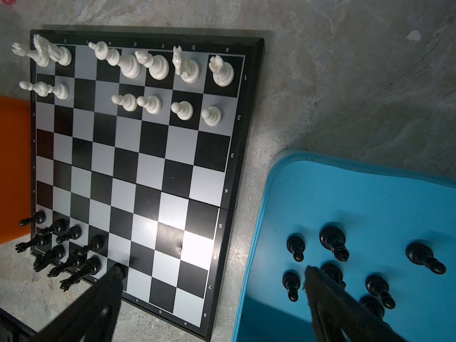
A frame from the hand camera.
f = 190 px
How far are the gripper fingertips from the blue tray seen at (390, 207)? 0.159 m
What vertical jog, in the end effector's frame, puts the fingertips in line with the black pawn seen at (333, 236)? down 0.033 m
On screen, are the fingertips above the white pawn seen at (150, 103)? no
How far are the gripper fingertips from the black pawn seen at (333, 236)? 0.122 m
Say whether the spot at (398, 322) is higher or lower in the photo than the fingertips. lower
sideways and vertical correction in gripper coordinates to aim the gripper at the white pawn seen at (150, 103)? left 0.055 m, up 0.057 m
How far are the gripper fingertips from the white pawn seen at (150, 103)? 0.150 m
